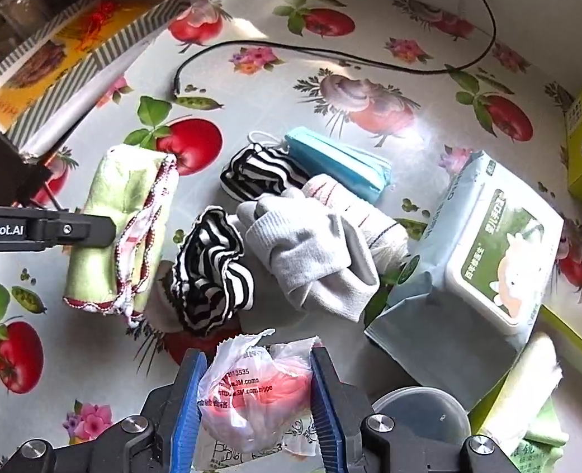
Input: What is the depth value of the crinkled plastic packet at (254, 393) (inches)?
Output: Roughly 3.9 inches from the viewpoint.
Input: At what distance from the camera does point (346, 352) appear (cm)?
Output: That's 22.8 centimetres.
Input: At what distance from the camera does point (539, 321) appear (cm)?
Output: Around 21.2 centimetres.
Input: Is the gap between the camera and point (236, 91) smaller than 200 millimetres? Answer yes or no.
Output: no
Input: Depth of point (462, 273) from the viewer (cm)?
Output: 18.1 centimetres or so.
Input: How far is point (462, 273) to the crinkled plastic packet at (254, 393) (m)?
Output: That's roughly 0.140 metres.
